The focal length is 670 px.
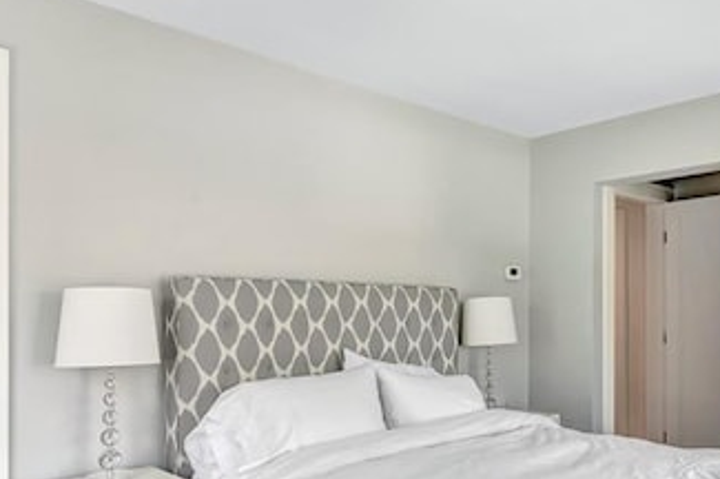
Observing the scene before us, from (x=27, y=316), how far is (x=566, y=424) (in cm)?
318

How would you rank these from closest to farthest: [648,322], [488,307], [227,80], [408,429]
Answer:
1. [408,429]
2. [227,80]
3. [488,307]
4. [648,322]

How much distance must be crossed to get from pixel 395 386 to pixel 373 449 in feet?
1.99

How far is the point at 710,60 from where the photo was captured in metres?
3.17

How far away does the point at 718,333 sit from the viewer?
4332mm

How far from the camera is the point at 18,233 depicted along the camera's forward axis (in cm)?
274

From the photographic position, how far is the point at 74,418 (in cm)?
278

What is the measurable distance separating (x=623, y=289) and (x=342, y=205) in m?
2.60

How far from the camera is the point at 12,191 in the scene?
2746 millimetres

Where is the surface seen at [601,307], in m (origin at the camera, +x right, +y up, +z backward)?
(1.58, -0.44, -4.18)

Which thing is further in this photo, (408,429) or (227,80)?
(227,80)

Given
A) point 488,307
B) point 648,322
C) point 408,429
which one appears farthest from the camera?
point 648,322

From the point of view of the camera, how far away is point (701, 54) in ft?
10.2

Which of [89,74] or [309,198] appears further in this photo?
[309,198]

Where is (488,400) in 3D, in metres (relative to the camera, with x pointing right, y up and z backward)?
(0.82, -1.02, -4.12)

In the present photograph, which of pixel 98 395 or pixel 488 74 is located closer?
pixel 98 395

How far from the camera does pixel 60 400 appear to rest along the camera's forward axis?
109 inches

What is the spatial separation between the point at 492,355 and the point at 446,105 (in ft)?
5.38

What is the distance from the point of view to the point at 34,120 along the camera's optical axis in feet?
9.26

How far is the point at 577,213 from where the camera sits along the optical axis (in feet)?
14.3

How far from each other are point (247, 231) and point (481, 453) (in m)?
1.55

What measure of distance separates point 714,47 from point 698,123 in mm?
778

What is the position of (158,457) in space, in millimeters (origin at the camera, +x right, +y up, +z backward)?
(-832, -931, -2937)
